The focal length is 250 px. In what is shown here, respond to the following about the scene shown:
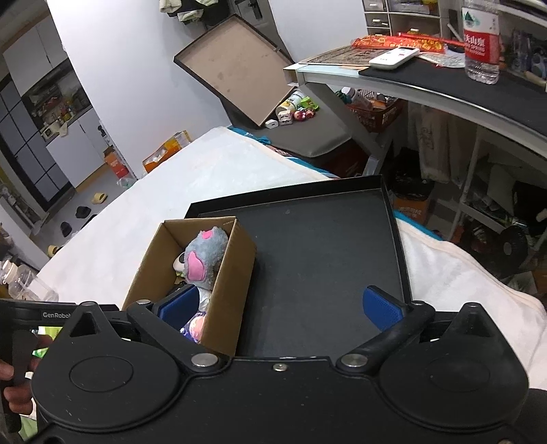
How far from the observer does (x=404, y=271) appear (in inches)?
12.95

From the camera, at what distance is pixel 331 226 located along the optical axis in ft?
1.470

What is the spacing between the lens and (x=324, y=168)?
70.5cm

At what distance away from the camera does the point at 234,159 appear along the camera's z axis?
0.703 m

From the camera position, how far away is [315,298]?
370 mm

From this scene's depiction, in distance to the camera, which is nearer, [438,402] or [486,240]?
[438,402]

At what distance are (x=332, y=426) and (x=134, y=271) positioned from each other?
0.594m

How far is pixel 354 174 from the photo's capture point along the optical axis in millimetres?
899

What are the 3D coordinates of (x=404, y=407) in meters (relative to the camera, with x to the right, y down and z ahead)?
(0.025, 0.037, 0.037)

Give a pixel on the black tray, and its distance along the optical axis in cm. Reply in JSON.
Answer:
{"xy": [325, 256], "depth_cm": 41.1}

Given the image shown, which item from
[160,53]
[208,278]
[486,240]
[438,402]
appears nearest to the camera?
[438,402]

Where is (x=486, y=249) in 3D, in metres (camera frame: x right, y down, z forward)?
(0.712, 0.081, 0.661)

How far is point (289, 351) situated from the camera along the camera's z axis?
12.79 inches

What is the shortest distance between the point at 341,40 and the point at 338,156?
1.650ft

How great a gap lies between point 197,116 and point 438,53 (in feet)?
5.479

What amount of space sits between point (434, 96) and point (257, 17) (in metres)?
1.164

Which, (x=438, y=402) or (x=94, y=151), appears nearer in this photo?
(x=438, y=402)

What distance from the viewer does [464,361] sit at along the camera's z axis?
0.150 feet
